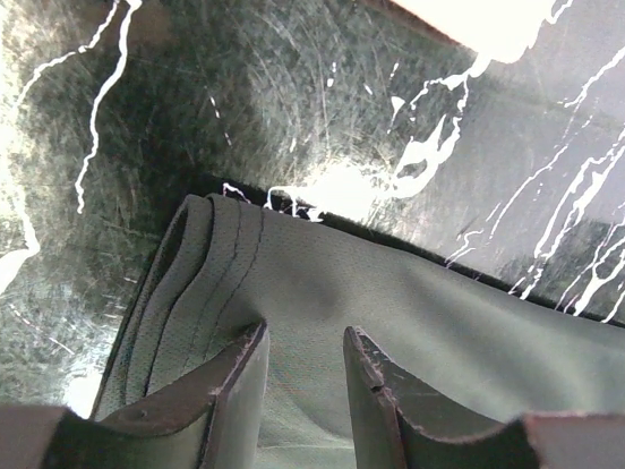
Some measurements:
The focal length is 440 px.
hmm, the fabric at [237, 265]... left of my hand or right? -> The answer is left.
